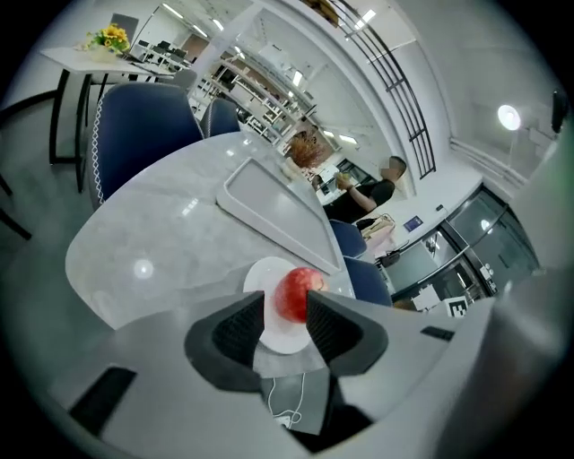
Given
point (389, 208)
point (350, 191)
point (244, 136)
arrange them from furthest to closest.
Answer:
1. point (389, 208)
2. point (350, 191)
3. point (244, 136)

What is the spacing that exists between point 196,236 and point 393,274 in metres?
3.92

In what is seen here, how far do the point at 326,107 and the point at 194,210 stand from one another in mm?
5437

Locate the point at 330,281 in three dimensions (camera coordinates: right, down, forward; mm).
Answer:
(121, 148, 353)

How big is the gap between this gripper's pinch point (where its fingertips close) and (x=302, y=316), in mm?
75

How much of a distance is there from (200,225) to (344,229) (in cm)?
101.8

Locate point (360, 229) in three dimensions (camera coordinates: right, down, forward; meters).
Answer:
(1.875, 0.026, 3.175)

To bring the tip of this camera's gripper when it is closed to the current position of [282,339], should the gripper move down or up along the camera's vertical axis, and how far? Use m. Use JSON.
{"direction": "down", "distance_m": 0.093}

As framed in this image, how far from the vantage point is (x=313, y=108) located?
180.5 cm

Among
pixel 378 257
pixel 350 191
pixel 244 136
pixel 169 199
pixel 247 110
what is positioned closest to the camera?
pixel 169 199

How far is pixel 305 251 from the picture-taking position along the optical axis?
30.1 cm

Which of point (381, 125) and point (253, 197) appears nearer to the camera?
point (253, 197)

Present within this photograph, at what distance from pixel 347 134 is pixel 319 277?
5409 millimetres

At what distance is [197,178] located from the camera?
0.714ft

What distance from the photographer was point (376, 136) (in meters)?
2.54

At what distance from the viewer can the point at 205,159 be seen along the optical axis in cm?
26.7

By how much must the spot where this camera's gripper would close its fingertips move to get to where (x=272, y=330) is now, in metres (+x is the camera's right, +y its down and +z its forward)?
(-0.027, 0.077, 0.039)

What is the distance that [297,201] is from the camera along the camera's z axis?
0.49m

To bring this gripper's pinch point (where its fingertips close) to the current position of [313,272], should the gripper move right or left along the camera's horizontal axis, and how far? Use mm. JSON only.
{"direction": "right", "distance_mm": 28}

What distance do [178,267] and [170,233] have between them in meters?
0.04

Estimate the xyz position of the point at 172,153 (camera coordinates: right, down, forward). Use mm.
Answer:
(-223, -147, 197)

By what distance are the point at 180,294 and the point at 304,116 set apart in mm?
2703

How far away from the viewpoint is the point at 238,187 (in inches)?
10.85

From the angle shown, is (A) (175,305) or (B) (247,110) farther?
(B) (247,110)

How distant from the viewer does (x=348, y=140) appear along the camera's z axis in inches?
148.21

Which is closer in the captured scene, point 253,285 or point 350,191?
point 253,285

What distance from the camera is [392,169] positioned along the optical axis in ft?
3.29
